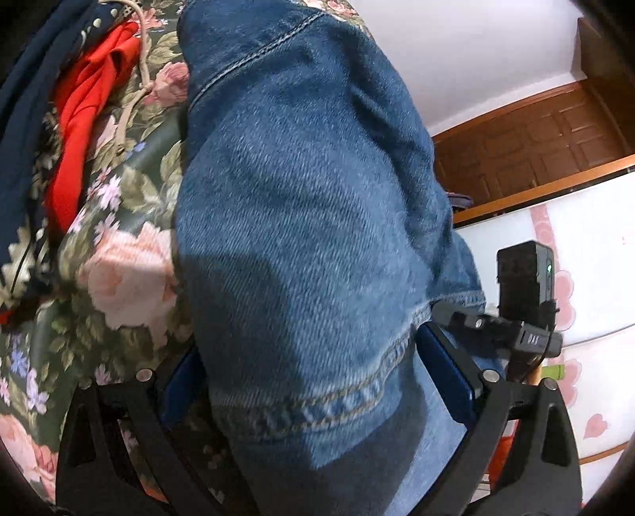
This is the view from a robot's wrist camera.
i need the depth for the floral bedspread at column 131, row 254
Use a full sentence. -> The floral bedspread at column 131, row 254 is at a depth of 87 mm.
does the spot at column 372, row 132 exceed 200 mm in distance from the camera
Yes or no? -> No.
From where the camera is, is the spot at column 511, row 289 the more distant one compared to the spot at column 201, row 322? Yes or no? -> Yes.
In the actual world, the spot at column 201, row 322 is how far from the floral bedspread at column 131, row 254? Use a full sentence. -> Taking depth into account, the spot at column 201, row 322 and the floral bedspread at column 131, row 254 are 52 mm apart.
How far is the spot at column 119, row 241 to the spot at column 434, row 364? Use a full sentence. -> As the crow flies, the spot at column 119, row 241 to the spot at column 434, row 364 is 150 mm.
What's the distance between the spot at column 511, row 289 and the spot at column 118, row 293? Use a full sentence. -> Between the spot at column 511, row 289 and the spot at column 118, row 293, the distance is 327 mm.
Give me the depth of the spot at column 118, row 293. Use a full sentence. -> The spot at column 118, row 293 sits 81 mm from the camera.
Looking at this photo, what's the depth of the spot at column 434, row 364? Use a full sentence. -> Relative to the camera, the spot at column 434, row 364 sits at a depth of 87 mm.
